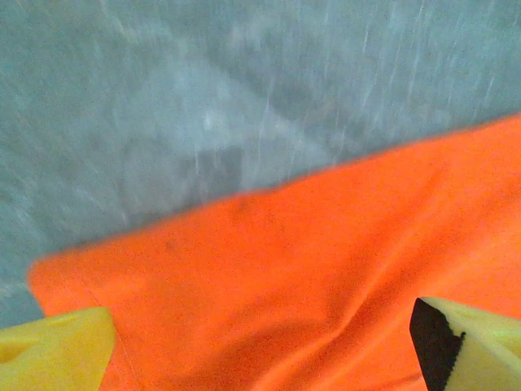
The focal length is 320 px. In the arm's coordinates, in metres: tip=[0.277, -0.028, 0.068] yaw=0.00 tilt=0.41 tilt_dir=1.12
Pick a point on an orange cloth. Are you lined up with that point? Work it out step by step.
Orange cloth: at (282, 288)
Where the gripper would land: (238, 261)
Gap right in the image: about 0.021 m
Gap up in the image: about -0.015 m
Image right, in the arm's axes = (cos(yaw), sin(yaw)) = (cos(0.00), sin(0.00)) = (1.000, 0.000)
Image up, in the arm's axes = (-sin(yaw), cos(yaw)) = (0.000, 1.000)
Move = gap right * image right + gap up * image up = 0.021 * (1.000, 0.000) + (-0.015) * (0.000, 1.000) = (0.021, -0.015) m
New position = tip + move = (0.277, -0.028) + (0.021, -0.015) = (0.298, -0.043) m
Distance to move = sqrt(0.021^2 + (-0.015)^2) = 0.026 m
Lined up (within 0.02 m)? 0.026 >= 0.02, so no
